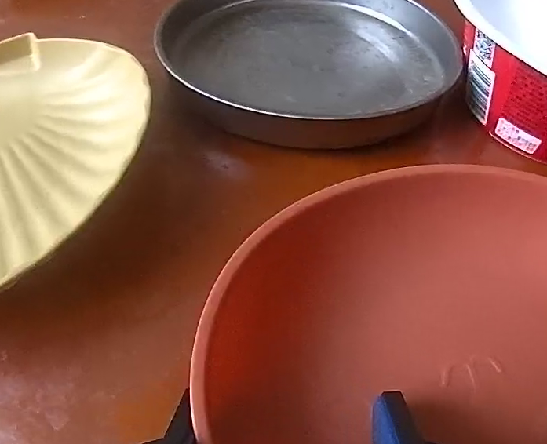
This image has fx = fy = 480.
Quick sanity check: point <83, 438> more than 8 cm out from the camera? Answer yes or no. -> yes
Let me know the depth of the flat steel pan seen at <307, 54>. -> approx. 23.0 cm
distance camera the orange plate seen at <449, 307> -> approx. 14.2 cm
